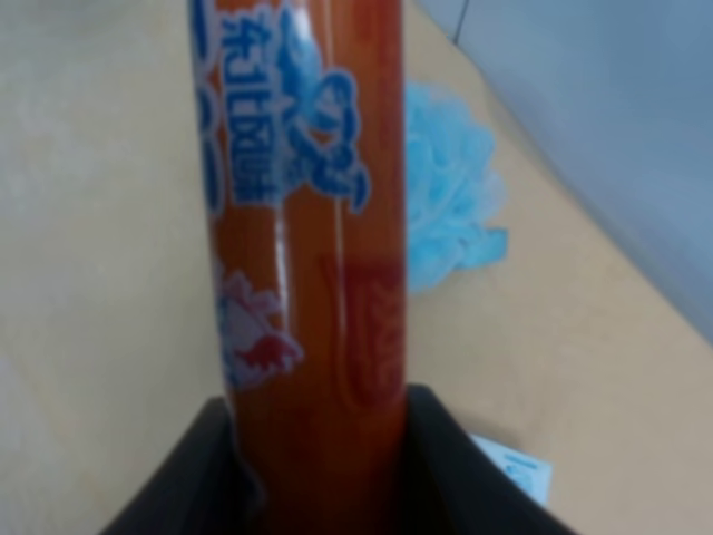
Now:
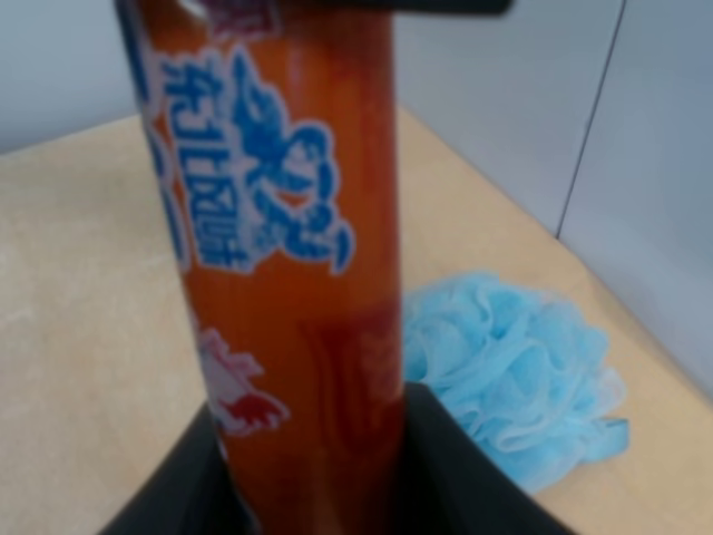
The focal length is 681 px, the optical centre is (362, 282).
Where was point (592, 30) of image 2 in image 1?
out of view
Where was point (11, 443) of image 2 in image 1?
out of view
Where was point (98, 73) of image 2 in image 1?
out of view
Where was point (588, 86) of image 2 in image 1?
out of view
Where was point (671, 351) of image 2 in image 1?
[556, 166]
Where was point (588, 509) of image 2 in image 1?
[463, 317]
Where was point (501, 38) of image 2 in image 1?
out of view
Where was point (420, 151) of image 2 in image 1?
out of view
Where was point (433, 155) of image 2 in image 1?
out of view
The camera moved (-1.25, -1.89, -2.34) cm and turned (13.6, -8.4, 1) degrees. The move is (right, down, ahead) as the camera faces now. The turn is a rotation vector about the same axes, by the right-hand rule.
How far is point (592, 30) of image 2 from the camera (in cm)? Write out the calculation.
Same point in image 1: out of view, so can't triangulate
Depth by eye ≈ 43.7 cm
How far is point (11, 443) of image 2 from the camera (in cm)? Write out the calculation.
Same point in image 1: out of view, so can't triangulate
Depth by eye ≈ 41.0 cm
